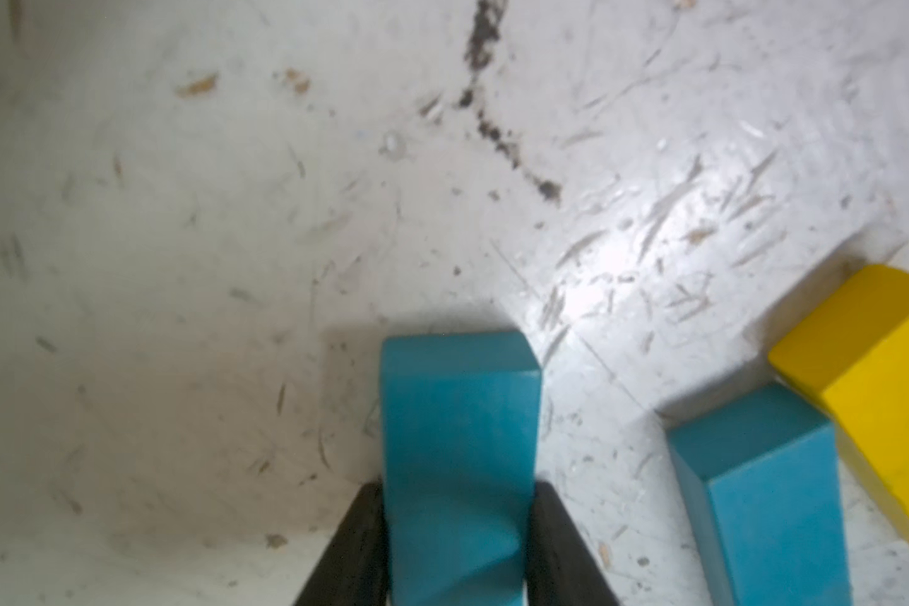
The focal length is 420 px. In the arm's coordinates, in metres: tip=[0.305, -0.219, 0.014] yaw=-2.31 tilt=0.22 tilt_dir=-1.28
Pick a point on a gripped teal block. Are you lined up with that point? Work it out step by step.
Gripped teal block: at (460, 445)
Spot straight below the gripper: (457, 503)
Gap right in the picture ≈ -0.001 m
Gap up in the picture ≈ 0.022 m
Picture right, in the arm's axes = (cos(yaw), sin(yaw)) = (cos(-2.31), sin(-2.31)) = (-0.674, -0.739)
Picture up, in the arm's axes = (-sin(yaw), cos(yaw)) = (0.739, -0.674)
Move = gap right * picture right + gap up * picture up = -0.001 * (-0.674, -0.739) + 0.022 * (0.739, -0.674) = (0.017, -0.014) m
Goal = tip + move = (0.305, -0.219) + (0.017, -0.014) = (0.322, -0.233) m
Distance to move = sqrt(0.017^2 + (-0.014)^2) = 0.022 m
Lined up (within 0.02 m)? 0.022 >= 0.02, so no
